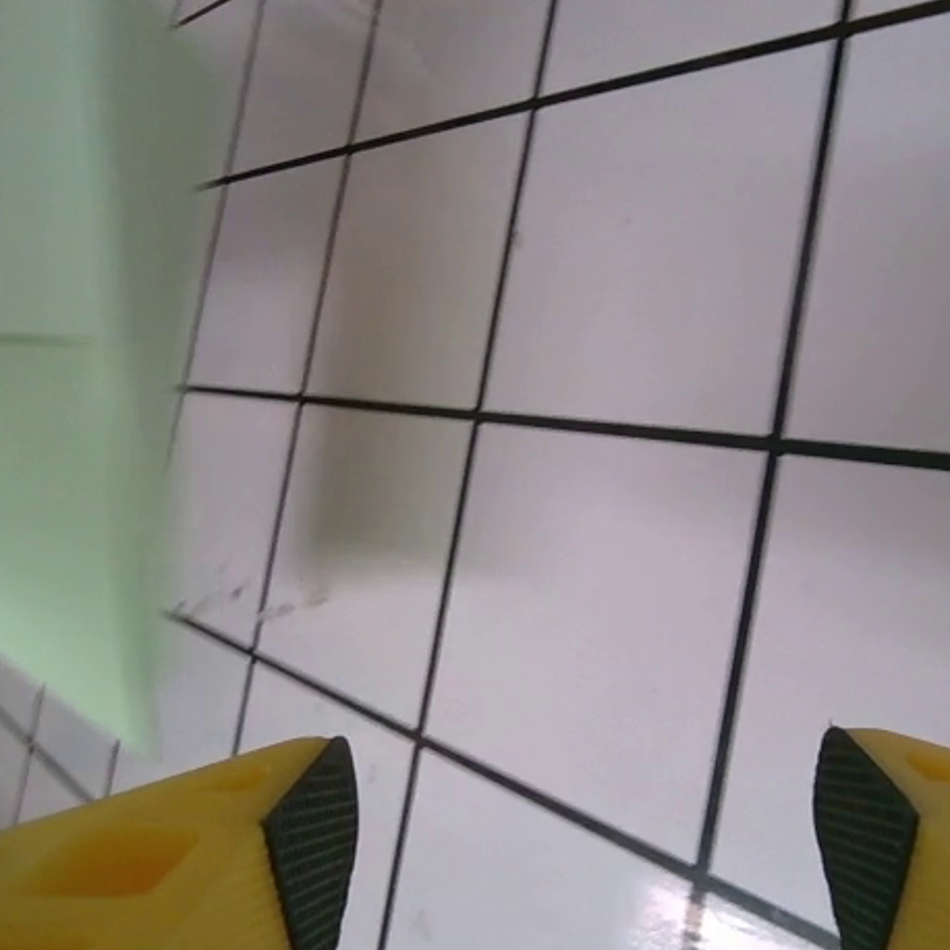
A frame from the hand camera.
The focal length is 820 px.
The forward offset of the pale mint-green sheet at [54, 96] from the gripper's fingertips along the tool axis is 13.5 centimeters.
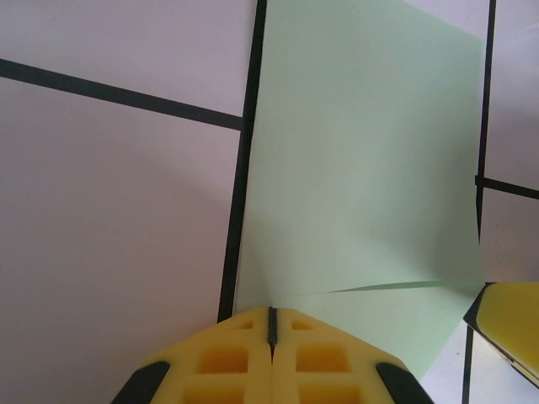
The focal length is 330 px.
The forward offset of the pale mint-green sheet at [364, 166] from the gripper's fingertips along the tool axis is 3.6 centimeters.
